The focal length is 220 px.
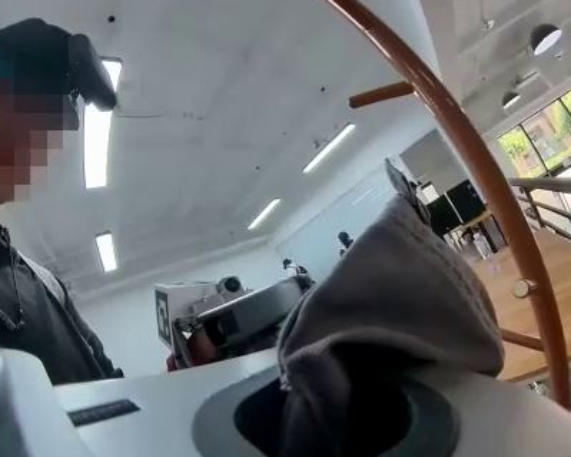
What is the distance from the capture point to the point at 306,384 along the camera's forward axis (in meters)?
0.07

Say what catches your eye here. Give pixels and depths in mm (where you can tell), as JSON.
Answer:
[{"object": "coat rack", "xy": [475, 164]}, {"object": "cap", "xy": [389, 292], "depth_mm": 83}]

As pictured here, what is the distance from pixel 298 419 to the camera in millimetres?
68

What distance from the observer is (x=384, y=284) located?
85mm

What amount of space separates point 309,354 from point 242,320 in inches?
4.54

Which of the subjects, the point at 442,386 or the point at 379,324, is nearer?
the point at 442,386

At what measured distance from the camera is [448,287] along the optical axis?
0.260 feet

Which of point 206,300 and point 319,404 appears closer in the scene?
point 319,404

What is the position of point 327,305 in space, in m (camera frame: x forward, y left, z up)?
(0.084, -0.016, -0.032)

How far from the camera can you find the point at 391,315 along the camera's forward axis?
0.266ft

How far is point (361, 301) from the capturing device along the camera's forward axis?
8.4 centimetres

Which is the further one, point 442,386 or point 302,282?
point 302,282

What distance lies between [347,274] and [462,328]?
0.210ft

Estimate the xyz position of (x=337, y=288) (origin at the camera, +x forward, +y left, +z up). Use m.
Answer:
(0.086, -0.021, -0.025)

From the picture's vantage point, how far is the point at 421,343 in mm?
72

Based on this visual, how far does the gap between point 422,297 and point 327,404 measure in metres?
0.06

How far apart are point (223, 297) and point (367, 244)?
0.21 meters

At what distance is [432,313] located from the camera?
7.9 centimetres
